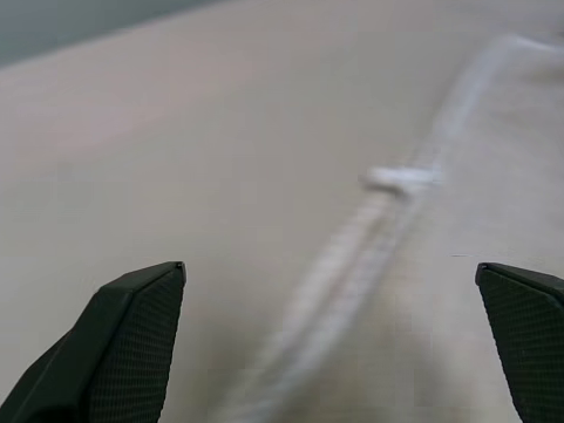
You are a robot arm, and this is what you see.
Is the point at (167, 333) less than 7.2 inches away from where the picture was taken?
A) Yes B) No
A) Yes
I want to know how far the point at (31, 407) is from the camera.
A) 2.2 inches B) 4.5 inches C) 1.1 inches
A) 2.2 inches
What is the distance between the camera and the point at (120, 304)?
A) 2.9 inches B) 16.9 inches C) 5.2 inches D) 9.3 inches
A) 2.9 inches
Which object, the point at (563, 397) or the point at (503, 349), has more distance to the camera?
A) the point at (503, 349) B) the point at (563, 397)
A) the point at (503, 349)
